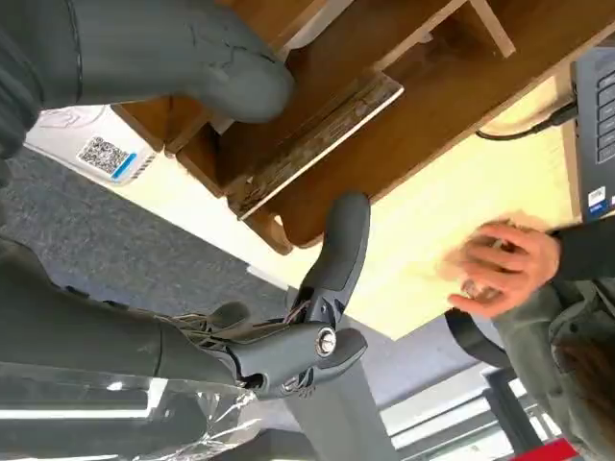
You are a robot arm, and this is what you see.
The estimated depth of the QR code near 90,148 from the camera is 22.5 centimeters.
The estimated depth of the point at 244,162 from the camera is 15.2 centimeters.
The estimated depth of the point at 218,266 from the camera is 153.0 centimeters.
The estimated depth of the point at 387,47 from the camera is 13.2 centimeters.
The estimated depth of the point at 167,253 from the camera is 140.9 centimeters.
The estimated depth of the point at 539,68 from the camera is 12.9 centimeters.
